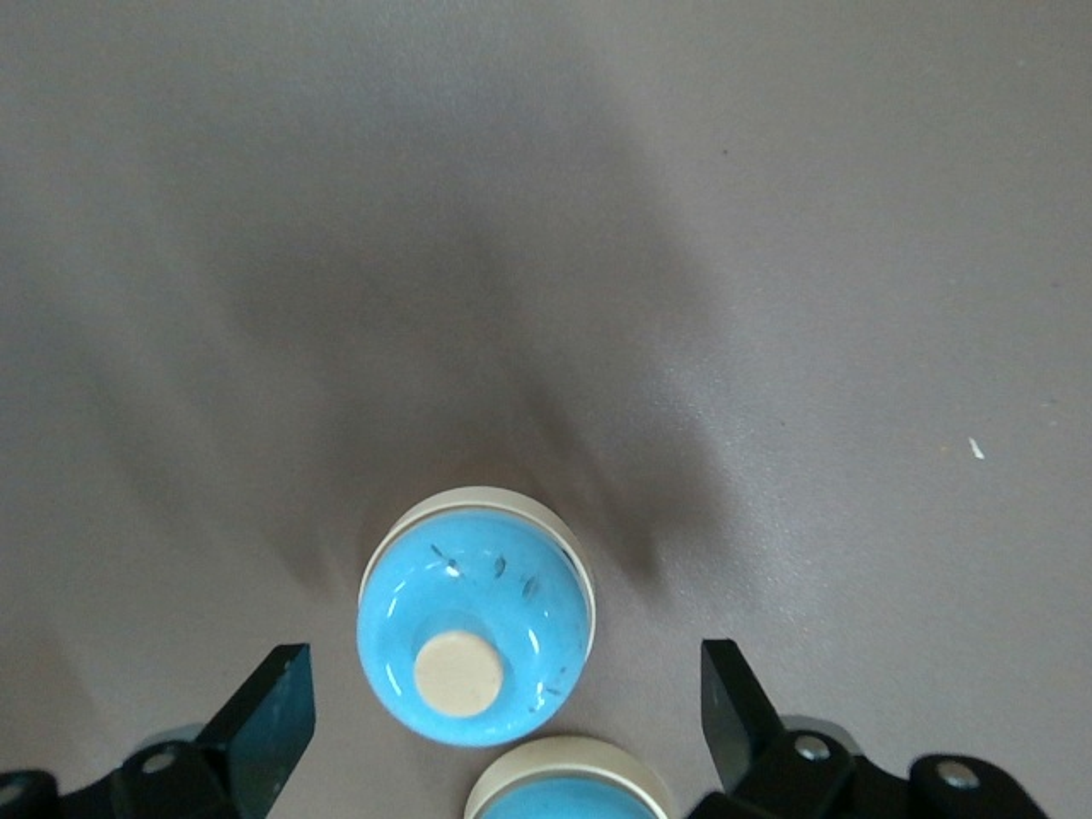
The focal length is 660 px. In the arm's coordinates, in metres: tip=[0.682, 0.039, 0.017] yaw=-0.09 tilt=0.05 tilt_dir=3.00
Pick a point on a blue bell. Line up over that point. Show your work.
Blue bell: pixel (476, 618)
Going straight down, the gripper lands at: (506, 652)
Error right in the picture ≈ -0.005 m
Error up in the picture ≈ 0.017 m
Picture right, in the arm's axes = (cos(yaw), sin(yaw)) = (cos(-0.09), sin(-0.09)) = (0.996, -0.090)
Picture up, in the arm's axes = (-sin(yaw), cos(yaw)) = (0.090, 0.996)
Move = error right × picture right + error up × picture up = -0.005 × (0.996, -0.090) + 0.017 × (0.090, 0.996) = (-0.003, 0.017) m
Goal = tip + move = (0.682, 0.039) + (-0.003, 0.017) = (0.679, 0.056) m
Length of the move = √((-0.003)² + 0.017²) = 0.017 m
Lined up before moving (within 0.02 m)? 0.017 < 0.02, so yes
